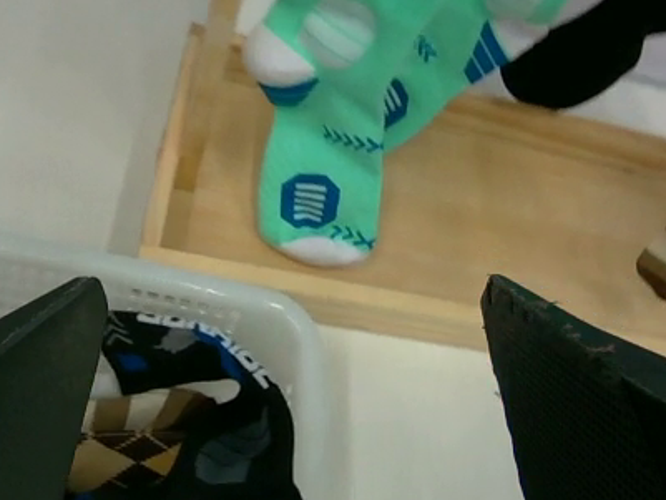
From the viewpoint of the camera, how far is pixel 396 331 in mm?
520

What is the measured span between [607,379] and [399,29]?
32.6 cm

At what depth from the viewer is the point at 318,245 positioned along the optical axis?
20.15 inches

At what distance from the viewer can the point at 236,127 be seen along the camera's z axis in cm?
56.9

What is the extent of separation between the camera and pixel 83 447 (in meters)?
0.359

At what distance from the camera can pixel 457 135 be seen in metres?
0.643

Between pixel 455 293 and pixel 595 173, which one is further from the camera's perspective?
pixel 595 173

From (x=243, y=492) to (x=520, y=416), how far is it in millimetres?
230

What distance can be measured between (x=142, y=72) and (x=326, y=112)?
0.214m

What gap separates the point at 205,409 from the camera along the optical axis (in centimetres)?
41.1

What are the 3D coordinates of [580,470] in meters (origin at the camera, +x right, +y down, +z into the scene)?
(0.037, 0.033, 0.103)

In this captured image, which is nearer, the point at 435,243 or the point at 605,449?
the point at 605,449

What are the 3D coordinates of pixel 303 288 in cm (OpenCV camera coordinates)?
(-2.2, 2.7, 46.9)

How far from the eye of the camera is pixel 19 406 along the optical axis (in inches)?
4.10

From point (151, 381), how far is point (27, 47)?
32.8 centimetres

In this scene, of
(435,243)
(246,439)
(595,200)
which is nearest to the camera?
(246,439)

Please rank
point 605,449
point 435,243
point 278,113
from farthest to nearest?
1. point 435,243
2. point 278,113
3. point 605,449

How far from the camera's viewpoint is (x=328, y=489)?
462mm

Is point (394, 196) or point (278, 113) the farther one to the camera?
point (394, 196)

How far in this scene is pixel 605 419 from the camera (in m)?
0.094

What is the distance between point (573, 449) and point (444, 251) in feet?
1.563

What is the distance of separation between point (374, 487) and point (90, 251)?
25.9cm

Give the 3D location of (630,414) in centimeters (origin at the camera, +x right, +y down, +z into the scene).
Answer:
(3.8, 2.1, 8.7)
